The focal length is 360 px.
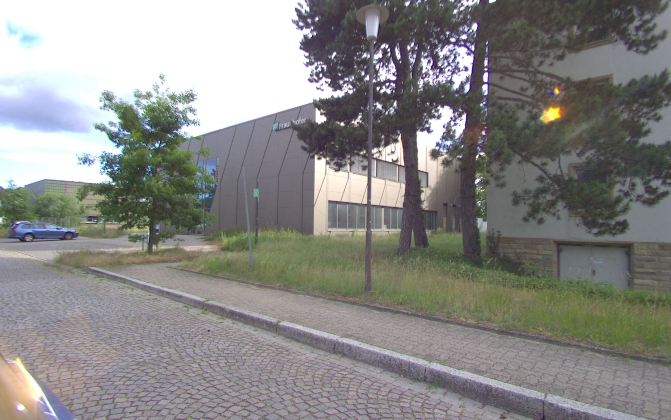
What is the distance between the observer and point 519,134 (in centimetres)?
939

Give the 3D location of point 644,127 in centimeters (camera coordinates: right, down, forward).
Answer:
(1043, -271, 1249)

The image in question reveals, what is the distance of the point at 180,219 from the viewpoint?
623 inches

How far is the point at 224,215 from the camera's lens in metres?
32.9

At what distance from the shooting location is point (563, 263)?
53.2ft

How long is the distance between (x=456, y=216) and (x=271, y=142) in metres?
26.9

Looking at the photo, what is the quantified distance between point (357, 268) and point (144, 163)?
29.5 ft

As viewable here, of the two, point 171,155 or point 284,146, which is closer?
point 171,155

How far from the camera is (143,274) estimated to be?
33.3ft

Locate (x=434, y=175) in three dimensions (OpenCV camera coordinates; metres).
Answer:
(11.07, -3.72, 40.94)

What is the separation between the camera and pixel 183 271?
1047cm

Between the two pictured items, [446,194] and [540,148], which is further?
[446,194]

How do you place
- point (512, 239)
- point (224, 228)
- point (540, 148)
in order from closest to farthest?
1. point (540, 148)
2. point (512, 239)
3. point (224, 228)

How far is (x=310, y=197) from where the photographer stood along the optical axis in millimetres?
25906

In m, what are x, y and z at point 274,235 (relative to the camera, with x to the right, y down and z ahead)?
(-4.12, 1.68, 24.30)

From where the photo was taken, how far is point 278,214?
28106 millimetres

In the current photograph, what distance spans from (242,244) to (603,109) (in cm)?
1533

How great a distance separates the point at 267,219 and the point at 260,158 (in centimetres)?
505

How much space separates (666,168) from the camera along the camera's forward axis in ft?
32.0

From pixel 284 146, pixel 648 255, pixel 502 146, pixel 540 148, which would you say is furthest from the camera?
pixel 284 146

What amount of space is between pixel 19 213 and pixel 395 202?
3756 cm

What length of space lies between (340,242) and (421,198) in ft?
22.7

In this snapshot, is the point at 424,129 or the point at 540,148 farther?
the point at 424,129
